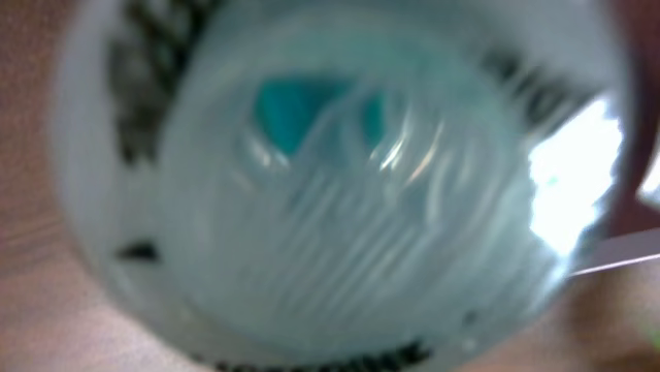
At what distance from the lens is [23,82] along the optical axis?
0.18 meters

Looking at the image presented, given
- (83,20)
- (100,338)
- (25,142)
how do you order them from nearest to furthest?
1. (83,20)
2. (25,142)
3. (100,338)

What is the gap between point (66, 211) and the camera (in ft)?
0.71

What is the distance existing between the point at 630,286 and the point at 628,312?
0.099 feet

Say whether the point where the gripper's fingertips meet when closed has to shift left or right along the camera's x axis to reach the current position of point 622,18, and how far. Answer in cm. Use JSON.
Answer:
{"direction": "right", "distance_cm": 15.0}

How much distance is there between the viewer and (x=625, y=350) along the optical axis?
297 mm

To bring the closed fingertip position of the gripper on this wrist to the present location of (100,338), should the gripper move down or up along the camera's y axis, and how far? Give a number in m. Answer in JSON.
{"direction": "down", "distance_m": 0.090}

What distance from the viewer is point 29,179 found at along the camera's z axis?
0.676ft

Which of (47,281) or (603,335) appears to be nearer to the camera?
(47,281)

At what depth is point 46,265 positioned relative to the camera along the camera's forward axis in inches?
9.28

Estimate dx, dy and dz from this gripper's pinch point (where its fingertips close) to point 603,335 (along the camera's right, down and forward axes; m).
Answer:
(0.237, 0.095, 0.192)

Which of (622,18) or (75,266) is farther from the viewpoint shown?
(75,266)

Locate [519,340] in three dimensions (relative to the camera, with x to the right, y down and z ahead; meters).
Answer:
(0.162, 0.132, 0.286)

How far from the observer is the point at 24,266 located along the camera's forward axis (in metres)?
0.23

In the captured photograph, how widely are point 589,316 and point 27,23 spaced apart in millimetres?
429

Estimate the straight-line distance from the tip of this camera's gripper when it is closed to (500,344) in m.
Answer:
0.26

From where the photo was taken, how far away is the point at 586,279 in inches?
10.14

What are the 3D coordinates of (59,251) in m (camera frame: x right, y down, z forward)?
(-0.189, 0.045, 0.231)

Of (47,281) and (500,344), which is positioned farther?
(500,344)

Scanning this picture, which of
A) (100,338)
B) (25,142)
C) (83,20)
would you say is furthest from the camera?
(100,338)

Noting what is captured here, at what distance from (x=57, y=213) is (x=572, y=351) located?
42.4 centimetres

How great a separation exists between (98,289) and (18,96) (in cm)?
14.1

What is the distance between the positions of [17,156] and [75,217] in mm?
48

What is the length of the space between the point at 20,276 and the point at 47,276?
0.02m

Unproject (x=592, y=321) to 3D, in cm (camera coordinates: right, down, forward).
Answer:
(22.0, 11.4, 27.9)

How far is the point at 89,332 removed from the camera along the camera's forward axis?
266 mm

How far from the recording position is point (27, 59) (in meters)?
0.18
